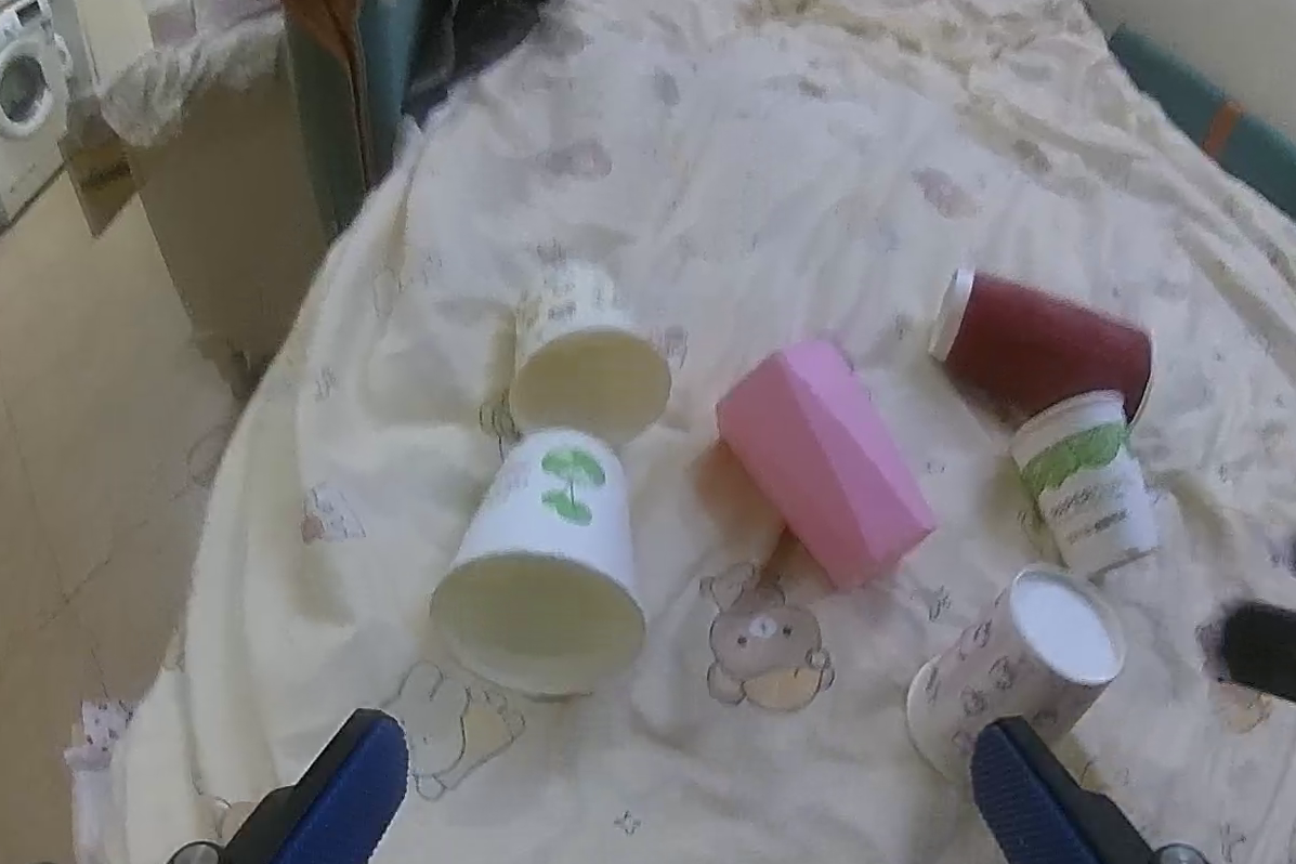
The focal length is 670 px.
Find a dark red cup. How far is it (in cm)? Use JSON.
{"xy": [1047, 349], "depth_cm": 32.4}
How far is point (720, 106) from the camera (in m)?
0.52
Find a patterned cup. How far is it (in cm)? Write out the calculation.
Location: (587, 360)
Edges: (511, 344), (668, 361)
Size in the image = √((668 - 511)² + (361 - 344)²) = 158 px
Physical size ≈ 6.6 cm
Distance = focal length × physical size / size in the image = 670 × 6.6 / 158 = 28.0 cm
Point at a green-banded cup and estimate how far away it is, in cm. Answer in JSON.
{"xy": [1090, 484], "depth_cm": 28.4}
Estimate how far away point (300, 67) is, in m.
0.35
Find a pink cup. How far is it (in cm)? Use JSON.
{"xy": [825, 468], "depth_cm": 26.3}
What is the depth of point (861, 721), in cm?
24.9
